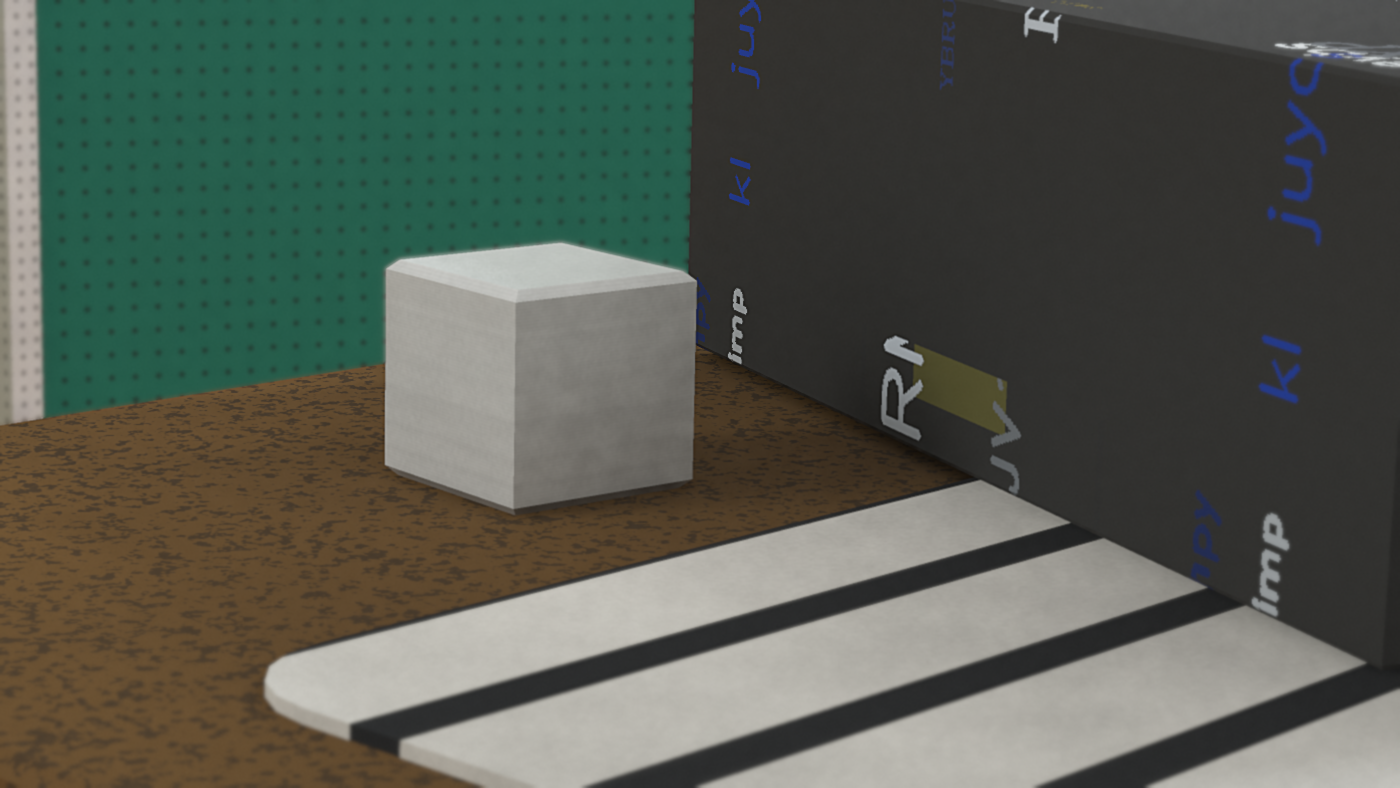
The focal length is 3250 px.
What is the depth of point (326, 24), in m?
3.303
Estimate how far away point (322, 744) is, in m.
0.313
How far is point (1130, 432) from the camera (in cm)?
38.2
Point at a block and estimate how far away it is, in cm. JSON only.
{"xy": [539, 375], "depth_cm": 40.0}
